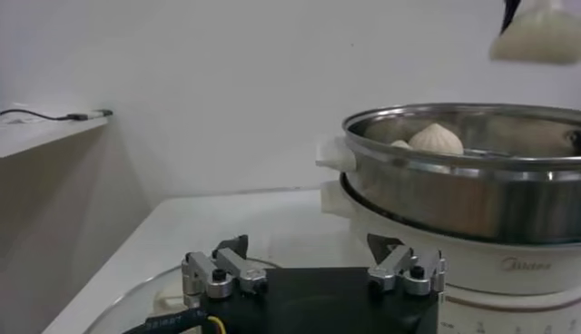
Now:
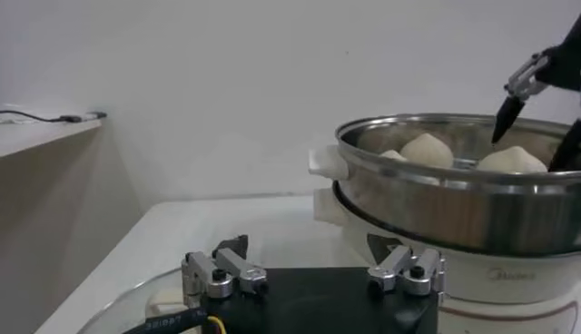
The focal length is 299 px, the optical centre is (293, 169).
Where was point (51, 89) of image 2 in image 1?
[58, 88]
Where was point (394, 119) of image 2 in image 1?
[402, 110]
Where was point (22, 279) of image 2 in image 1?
[35, 276]
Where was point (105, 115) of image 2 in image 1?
[111, 113]
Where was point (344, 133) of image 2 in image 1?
[351, 125]
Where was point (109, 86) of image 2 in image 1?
[114, 84]
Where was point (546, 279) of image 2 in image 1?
[563, 268]
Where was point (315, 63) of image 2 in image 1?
[320, 55]
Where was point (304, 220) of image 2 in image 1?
[313, 213]
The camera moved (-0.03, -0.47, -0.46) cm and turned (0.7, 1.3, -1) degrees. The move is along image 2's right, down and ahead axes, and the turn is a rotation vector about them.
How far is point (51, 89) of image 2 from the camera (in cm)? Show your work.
Same point in image 1: (58, 88)
Lens distortion: small
With the camera's turn undone = (58, 88) rotated by (-0.7, -1.3, 1) degrees = (49, 86)
Shift in y = 86 - 89 = -3 px, too small to triangulate
Depth by eye ≈ 64.6 cm
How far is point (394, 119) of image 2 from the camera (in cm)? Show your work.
Same point in image 1: (402, 110)
Lens distortion: small
With the camera's turn undone = (402, 110) rotated by (-0.7, -1.3, 1) degrees = (395, 116)
Shift in y = 116 - 119 = -3 px, too small to triangulate
Depth by eye ≈ 47.0 cm
